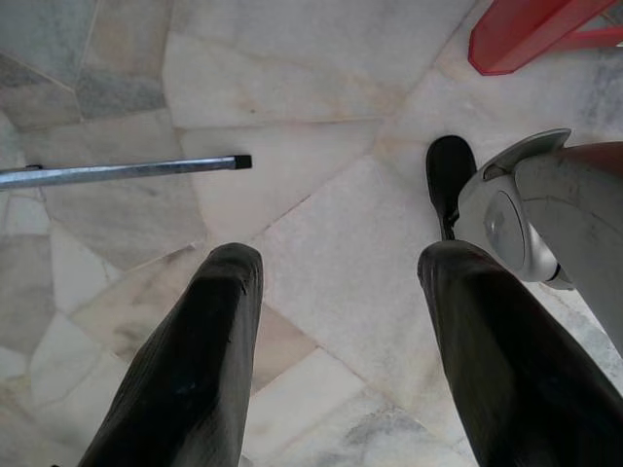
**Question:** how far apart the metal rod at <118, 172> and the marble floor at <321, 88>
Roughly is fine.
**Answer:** 32 cm

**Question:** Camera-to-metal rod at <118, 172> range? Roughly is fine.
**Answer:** 50 cm

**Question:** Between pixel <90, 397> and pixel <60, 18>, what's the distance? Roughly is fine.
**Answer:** 74 cm

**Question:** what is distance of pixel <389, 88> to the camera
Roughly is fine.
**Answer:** 60 cm

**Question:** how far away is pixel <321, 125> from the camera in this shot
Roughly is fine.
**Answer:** 62 cm

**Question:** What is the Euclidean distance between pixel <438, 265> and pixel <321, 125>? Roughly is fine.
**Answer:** 56 cm

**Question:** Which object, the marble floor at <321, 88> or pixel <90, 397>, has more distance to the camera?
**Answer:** Pixel <90, 397>

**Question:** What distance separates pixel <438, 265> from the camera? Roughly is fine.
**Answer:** 9 cm

